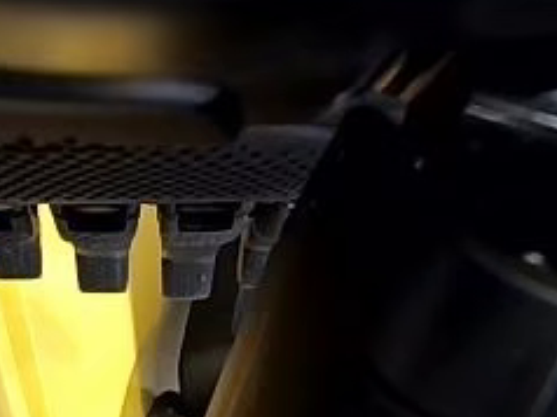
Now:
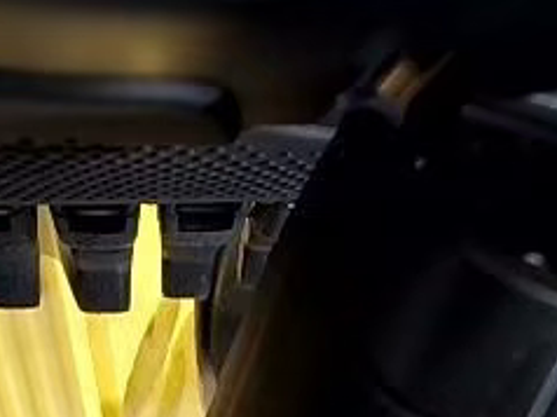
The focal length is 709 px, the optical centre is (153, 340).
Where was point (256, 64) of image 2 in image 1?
on the gripper
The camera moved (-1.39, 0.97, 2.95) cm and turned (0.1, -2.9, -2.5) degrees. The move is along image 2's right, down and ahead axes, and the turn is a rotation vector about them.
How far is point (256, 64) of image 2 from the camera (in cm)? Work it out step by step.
In image 1: it moves with the camera, so can't triangulate
Estimated depth ≈ 5.6 cm
